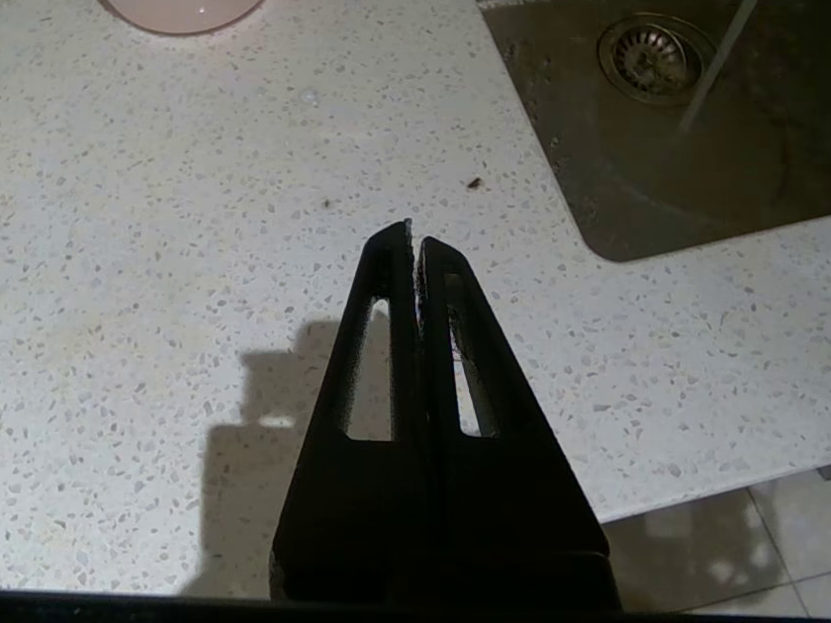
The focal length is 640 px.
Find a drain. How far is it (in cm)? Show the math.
Position in the image: (655, 50)
Edges: (605, 31), (697, 80)
Apparent span = √((697 - 605)² + (80 - 31)²) = 104 px
Physical span ≈ 10.3 cm
Distance = focal length × physical span / apparent span = 640 × 10.3 / 104 = 63.4 cm
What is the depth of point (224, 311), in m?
0.299
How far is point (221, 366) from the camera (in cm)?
28.7
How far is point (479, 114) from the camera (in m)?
0.340
